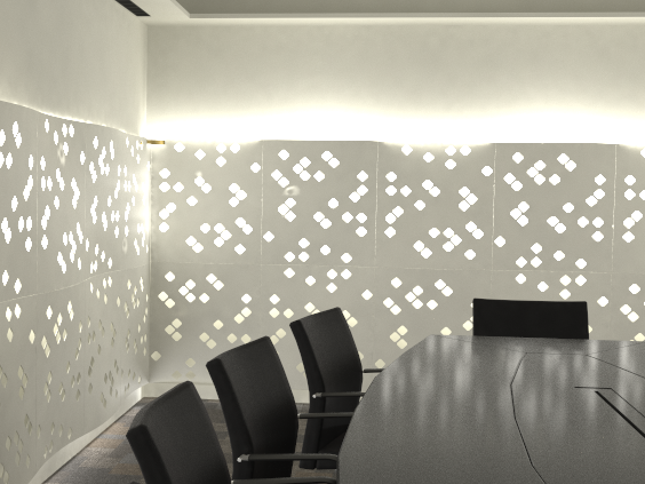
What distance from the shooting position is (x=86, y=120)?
4347mm

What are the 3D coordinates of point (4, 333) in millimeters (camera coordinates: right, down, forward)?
(-1054, 303, 3303)

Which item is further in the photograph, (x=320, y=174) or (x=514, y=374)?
(x=320, y=174)

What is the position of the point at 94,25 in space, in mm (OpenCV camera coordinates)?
(-1007, -954, 4436)

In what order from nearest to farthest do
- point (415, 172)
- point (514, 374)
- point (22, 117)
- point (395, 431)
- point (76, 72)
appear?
point (395, 431), point (514, 374), point (22, 117), point (76, 72), point (415, 172)

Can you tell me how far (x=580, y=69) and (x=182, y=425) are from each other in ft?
13.1

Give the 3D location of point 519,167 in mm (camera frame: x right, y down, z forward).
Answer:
(997, -376, 5212)

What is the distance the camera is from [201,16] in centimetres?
518

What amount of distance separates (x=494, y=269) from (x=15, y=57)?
2.75 metres

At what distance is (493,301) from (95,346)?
1.72 metres

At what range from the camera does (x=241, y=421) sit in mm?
2275

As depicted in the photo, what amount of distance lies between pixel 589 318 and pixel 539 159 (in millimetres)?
849

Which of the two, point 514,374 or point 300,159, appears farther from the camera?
point 300,159

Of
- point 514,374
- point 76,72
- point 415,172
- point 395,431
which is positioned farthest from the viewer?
point 415,172

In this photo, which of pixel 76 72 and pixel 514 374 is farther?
pixel 76 72

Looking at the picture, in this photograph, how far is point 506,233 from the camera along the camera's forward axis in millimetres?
5245

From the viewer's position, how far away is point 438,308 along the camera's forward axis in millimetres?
5271

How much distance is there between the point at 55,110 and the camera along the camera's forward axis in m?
3.93

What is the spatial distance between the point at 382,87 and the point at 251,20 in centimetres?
78

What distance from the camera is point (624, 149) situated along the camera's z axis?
17.0 ft

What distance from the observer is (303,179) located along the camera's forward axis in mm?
5430

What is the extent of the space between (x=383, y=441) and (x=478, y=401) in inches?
19.0

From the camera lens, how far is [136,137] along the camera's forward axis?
509 cm
